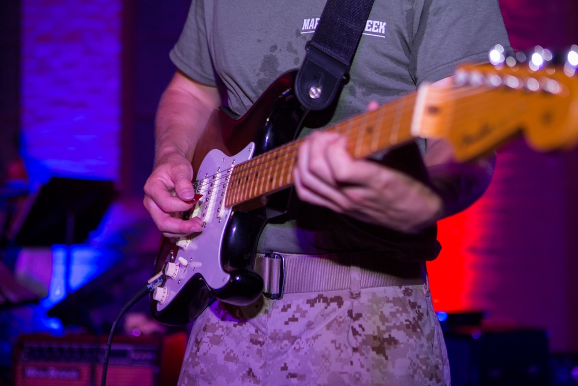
> What depth does the camera see the belt buckle at 281,276 at? Round it.
roughly 118 centimeters
> How far away from the viewer does the black guitar body at 242,219 sit? Round it.
roughly 118 centimeters
> how far away is the tan webbing belt at 333,272 from the camera in this shot
Round it.
roughly 115 centimeters
> Does the gap between the lens and the guitar fretboard at 358,146 exceed 50 centimeters? Reply YES or NO.
YES
> Find the distance between pixel 216,253 and the camera. Round it.
roughly 119 centimeters
> Is it pixel 276,209 or pixel 382,191 that's farther from the camera?
pixel 276,209
> Work out how far pixel 366,142 is from the camera's viewpoint. Round it.
roughly 95 centimeters
